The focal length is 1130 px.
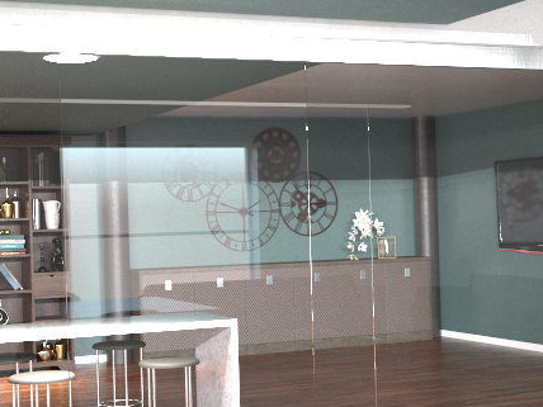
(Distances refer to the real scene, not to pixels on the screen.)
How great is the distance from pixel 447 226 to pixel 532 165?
518mm

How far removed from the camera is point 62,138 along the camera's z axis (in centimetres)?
415

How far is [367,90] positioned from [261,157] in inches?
21.8

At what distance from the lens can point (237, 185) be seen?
174 inches

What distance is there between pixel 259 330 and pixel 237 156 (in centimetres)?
69

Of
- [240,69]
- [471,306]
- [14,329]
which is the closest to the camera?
[14,329]

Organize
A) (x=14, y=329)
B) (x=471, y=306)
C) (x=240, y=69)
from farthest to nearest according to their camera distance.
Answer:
(x=471, y=306) → (x=240, y=69) → (x=14, y=329)

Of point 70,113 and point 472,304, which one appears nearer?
point 70,113

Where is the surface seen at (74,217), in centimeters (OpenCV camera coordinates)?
(-72, 5, 416)

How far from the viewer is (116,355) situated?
4.20m

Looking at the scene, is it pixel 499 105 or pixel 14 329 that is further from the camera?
pixel 499 105

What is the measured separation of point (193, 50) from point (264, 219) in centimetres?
72

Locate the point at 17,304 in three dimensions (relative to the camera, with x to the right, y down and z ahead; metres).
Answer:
(-0.91, 0.37, 4.08)

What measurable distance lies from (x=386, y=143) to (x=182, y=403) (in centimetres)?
136

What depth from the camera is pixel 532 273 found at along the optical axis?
16.2 ft

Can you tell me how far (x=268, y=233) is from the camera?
14.6 ft

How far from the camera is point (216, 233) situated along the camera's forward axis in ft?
14.3

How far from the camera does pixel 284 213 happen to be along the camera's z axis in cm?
449

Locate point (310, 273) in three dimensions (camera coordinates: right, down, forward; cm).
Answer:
(16, 28, 452)

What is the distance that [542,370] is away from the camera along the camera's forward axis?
4961 millimetres

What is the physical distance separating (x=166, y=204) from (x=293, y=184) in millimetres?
536

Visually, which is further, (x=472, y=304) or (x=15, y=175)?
(x=472, y=304)

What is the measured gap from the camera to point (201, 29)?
4270 millimetres
